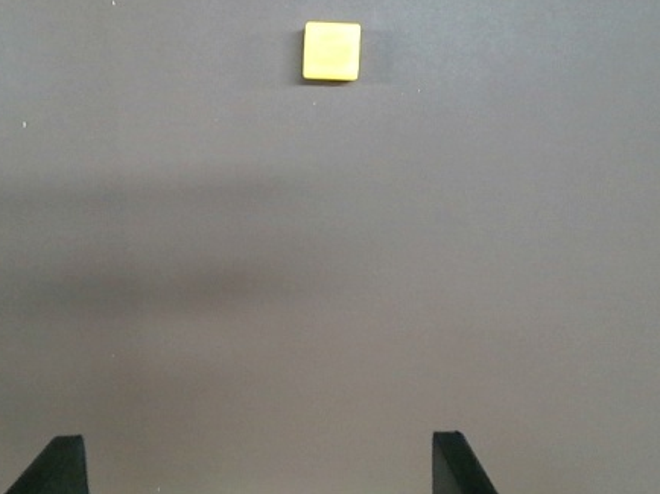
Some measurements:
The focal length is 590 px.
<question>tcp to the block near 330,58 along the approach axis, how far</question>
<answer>About 15.8 in, forward only.</answer>
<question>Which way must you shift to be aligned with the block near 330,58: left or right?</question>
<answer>Right!</answer>
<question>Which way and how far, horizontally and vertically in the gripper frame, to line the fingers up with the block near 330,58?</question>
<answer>Go 1.7 in right and 6.8 in up.</answer>
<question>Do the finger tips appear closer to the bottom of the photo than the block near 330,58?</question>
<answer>Yes.</answer>
